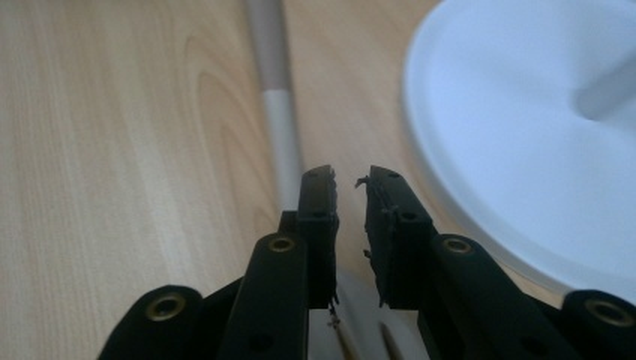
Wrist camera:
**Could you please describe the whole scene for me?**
A black two-jaw gripper reaches over a light wooden surface from the bottom of the view. A large, round white object with a post rising from it sits on the right, and a two-tone rod-like object, darker at the top and paler below, lies near the middle. The picture is a little blurry.

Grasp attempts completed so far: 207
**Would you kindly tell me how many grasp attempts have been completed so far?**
So far, 207 grasp attempts have been completed.

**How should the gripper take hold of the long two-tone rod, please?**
Gently, with a jaw on either side

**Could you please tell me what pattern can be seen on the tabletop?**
Wood grain

**hey which is further back, the handle located at x=273, y=96 or point x=144, y=278
Tell me briefly.**
The handle located at x=273, y=96 is further away.

**Kindly provide the distance between point x=402, y=258 and the handle located at x=273, y=96. Tell me briefly.**
It's about 13.2 centimeters.

**Can you tell me which is farther away, point x=402, y=258 or point x=267, y=111? Tell me briefly.**
point x=267, y=111

**In this picture, how far from the camera is point x=108, y=39? Tell me briefly.**
Roughly 18.9 centimeters from the viewpoint.

